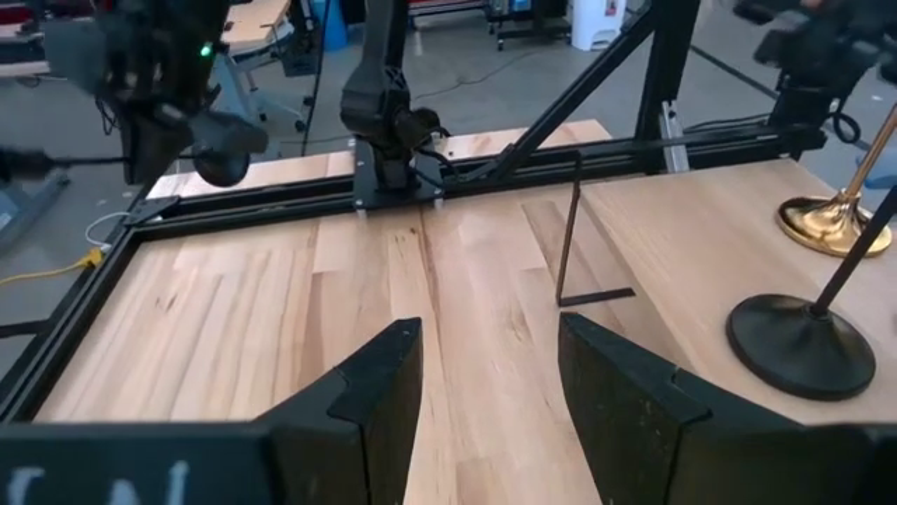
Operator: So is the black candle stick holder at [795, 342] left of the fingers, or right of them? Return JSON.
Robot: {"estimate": "right"}
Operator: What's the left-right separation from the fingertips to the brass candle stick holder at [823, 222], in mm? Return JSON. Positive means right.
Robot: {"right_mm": 253}
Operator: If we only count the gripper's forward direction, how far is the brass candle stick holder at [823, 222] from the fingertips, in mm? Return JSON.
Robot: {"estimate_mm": 213}
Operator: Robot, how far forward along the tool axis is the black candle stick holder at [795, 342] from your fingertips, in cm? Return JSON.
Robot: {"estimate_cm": 11.2}
